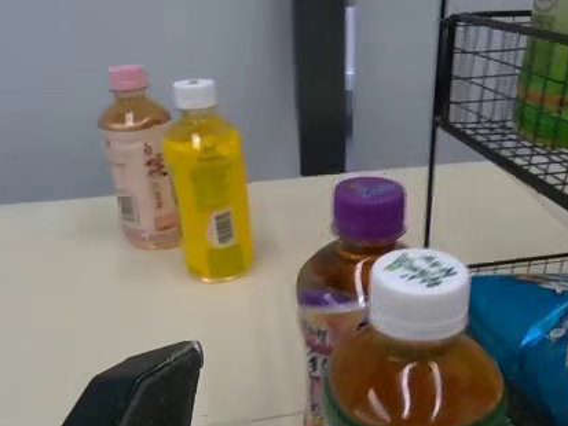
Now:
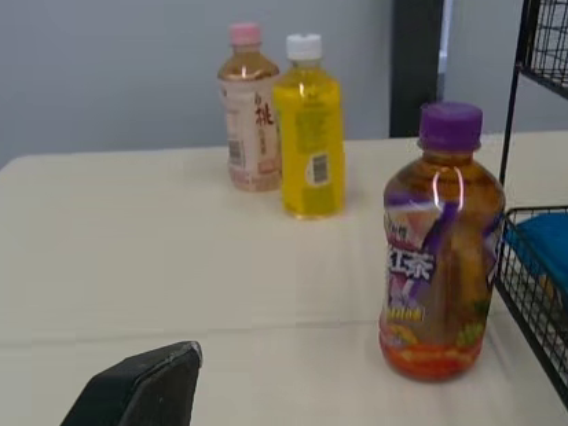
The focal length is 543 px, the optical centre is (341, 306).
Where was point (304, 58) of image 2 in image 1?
[196, 107]
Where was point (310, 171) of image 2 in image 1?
[212, 230]
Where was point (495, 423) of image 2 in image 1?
out of view
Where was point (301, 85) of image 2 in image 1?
[195, 137]
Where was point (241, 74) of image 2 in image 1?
[126, 123]
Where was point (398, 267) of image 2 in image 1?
[319, 372]
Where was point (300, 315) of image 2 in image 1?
[210, 411]
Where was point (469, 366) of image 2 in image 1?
out of view
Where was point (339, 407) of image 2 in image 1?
out of view
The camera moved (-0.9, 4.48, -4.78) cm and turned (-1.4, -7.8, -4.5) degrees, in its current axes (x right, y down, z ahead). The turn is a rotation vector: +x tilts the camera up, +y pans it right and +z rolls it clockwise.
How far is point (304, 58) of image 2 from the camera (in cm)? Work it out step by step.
Same point in image 1: (196, 107)
Lens distortion: small
Corrected for the turn = (196, 107) rotated by (1.4, 7.8, 4.5) degrees = (288, 89)
Shift in y = 89 - 58 = 31 px
Pixels from centre = 89 - 306 = -217 px
Depth = (focal length · move down - pixels from centre · move ahead) / shift = (543 · 4.48 - (-217) · (-4.78)) / 31 = (2432.64 - 1037.26) / 31 = 1395.38 / 31 = 45.0 cm
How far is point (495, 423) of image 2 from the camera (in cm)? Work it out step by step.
Same point in image 1: out of view, so can't triangulate
Depth by eye ≈ 30.2 cm
